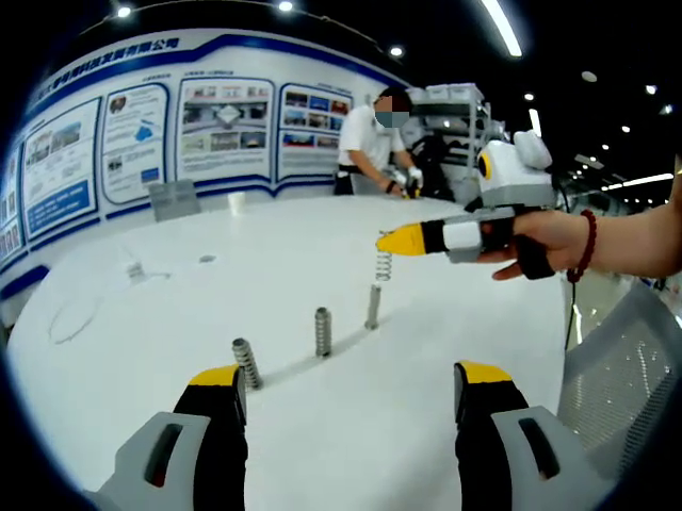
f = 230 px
Point (282, 297) lies at roughly 0.3m from the camera.
The direct distance between point (470, 278) and point (369, 139) works out to 1.3m.
Measured from the camera, point (307, 172) is 2.4m away.
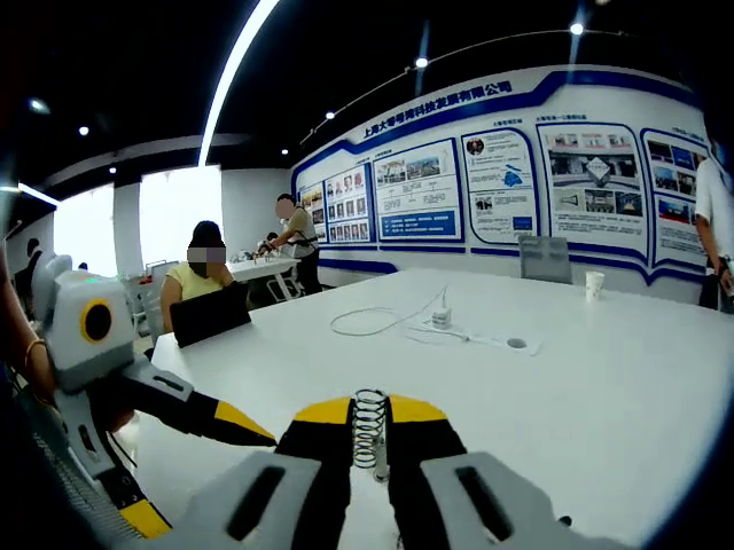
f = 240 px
Point (256, 324) lies at roughly 0.6m from the camera.
The direct distance between point (336, 355) and point (235, 217) works out to 4.5m.
Measured from the camera, point (479, 351) is 0.4m away.
